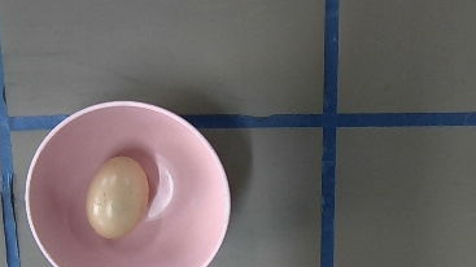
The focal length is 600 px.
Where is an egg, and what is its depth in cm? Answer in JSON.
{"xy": [117, 191], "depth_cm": 41.5}
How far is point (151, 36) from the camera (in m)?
0.426
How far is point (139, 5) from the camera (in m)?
0.422
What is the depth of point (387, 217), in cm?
45.0
